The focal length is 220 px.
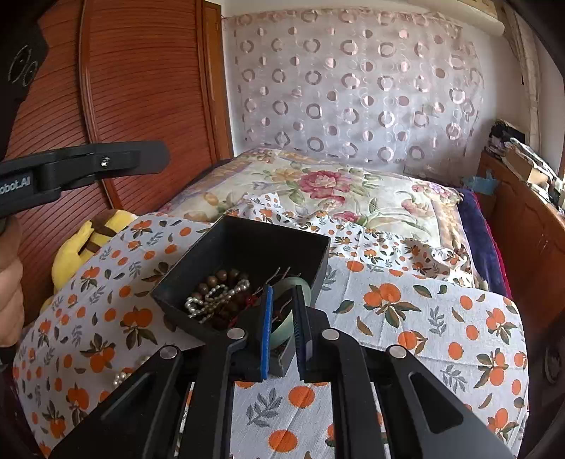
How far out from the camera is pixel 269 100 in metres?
1.776

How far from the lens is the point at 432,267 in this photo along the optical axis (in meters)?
0.544

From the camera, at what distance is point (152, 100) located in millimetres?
719

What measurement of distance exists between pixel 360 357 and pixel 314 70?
205.5 centimetres

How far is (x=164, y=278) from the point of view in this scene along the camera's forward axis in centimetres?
17.7

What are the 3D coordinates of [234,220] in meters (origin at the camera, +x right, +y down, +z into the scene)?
(-0.054, -0.020, 0.244)

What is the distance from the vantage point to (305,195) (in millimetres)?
958

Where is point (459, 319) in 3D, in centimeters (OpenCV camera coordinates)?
(20.3, 9.2, 17.2)

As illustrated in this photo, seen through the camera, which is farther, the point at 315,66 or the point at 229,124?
the point at 229,124

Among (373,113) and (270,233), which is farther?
(373,113)

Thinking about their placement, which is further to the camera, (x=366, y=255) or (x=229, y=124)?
(x=229, y=124)

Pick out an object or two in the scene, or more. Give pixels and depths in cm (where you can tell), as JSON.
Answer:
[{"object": "pale green bangle", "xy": [300, 282]}, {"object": "yellow plush toy", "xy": [92, 233]}, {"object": "wooden wardrobe", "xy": [123, 88], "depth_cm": 55.2}, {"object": "white pearl necklace", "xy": [208, 299]}, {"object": "black box", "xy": [247, 225], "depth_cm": 24.0}]

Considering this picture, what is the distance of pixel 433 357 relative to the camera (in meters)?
0.148

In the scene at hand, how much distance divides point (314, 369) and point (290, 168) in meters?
1.200

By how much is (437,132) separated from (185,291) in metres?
2.057

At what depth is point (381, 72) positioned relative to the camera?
1.248 meters

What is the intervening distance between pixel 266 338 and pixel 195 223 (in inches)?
12.00

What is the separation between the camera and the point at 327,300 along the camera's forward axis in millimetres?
219
